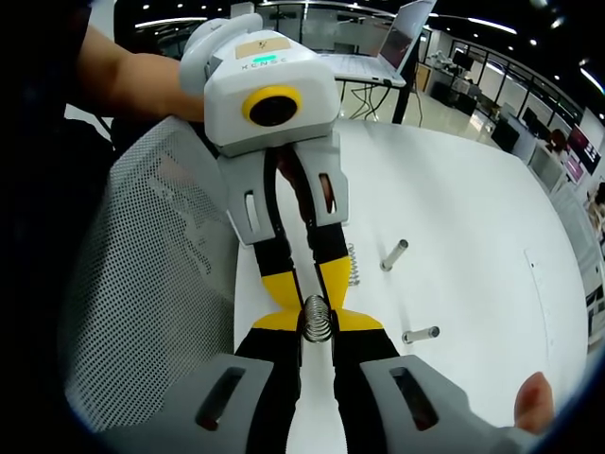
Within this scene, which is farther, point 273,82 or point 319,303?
point 319,303

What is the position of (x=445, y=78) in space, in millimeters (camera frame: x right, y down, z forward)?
(3025, -3262, 2794)

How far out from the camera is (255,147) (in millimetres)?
107

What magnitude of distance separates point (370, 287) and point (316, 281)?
66 mm

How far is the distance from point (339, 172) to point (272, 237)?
59mm

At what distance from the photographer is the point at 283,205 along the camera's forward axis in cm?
29.8

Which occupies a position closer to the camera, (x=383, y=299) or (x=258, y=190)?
(x=258, y=190)

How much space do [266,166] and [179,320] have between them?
180 mm

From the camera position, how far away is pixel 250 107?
2.67 inches

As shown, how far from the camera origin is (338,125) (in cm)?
46.1

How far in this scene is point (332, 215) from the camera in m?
0.125

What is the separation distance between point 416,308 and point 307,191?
19.7 cm

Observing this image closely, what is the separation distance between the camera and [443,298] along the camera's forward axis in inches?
8.36

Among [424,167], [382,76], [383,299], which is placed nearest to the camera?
[383,299]

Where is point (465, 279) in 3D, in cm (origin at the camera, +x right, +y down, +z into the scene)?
(23.2, 8.2, 22.6)

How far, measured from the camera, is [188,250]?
0.669 ft

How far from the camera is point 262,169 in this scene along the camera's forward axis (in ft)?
0.386

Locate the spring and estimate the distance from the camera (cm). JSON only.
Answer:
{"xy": [318, 320], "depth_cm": 11.1}
